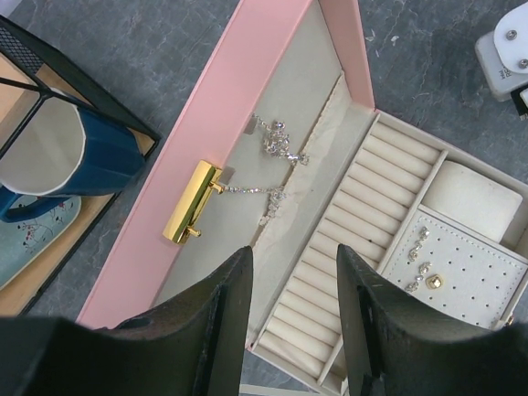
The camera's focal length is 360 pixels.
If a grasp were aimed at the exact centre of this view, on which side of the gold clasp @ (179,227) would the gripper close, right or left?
right

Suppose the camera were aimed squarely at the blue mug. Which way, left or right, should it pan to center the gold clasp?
right

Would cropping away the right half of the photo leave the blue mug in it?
yes

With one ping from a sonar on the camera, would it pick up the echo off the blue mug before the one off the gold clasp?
no

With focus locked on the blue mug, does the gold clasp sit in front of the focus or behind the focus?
in front of the focus

